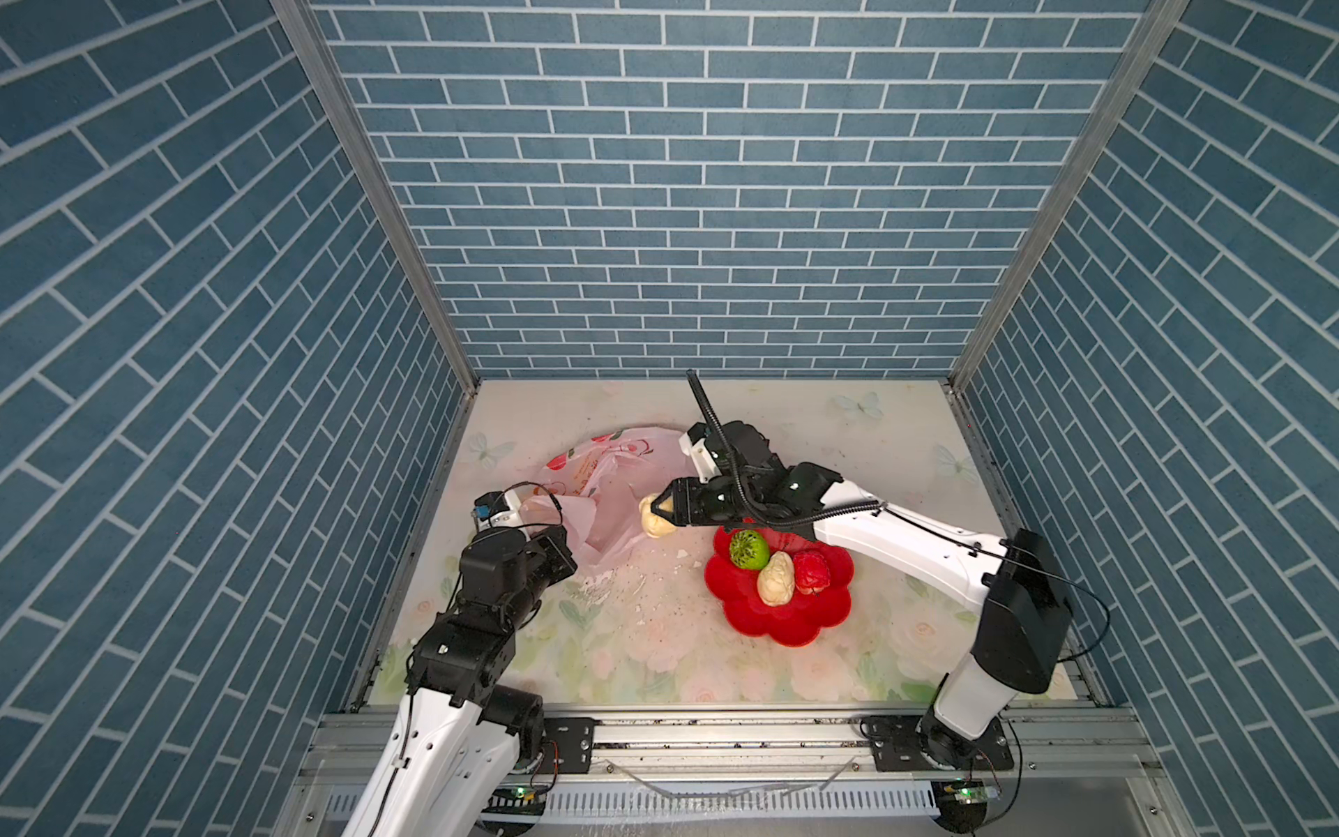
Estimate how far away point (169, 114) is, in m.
0.553
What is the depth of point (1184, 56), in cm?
69.9
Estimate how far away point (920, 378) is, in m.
1.276
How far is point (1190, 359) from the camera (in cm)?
69.0
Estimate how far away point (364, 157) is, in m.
0.845
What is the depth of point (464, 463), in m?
1.093
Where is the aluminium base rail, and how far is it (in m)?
(1115, 775), 0.751 m
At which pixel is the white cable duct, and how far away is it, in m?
(881, 794), 0.718 m
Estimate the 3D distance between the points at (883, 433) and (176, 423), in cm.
116.2
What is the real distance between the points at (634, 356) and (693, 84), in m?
0.581
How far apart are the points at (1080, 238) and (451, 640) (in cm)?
112.8
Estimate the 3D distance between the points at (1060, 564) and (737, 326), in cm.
77.8
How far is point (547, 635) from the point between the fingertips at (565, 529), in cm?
22.2
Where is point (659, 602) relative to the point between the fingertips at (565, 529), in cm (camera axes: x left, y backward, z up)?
-13.2, -12.5, -15.1
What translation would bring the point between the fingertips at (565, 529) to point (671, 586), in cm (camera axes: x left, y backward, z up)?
-15.1, -14.9, -13.1
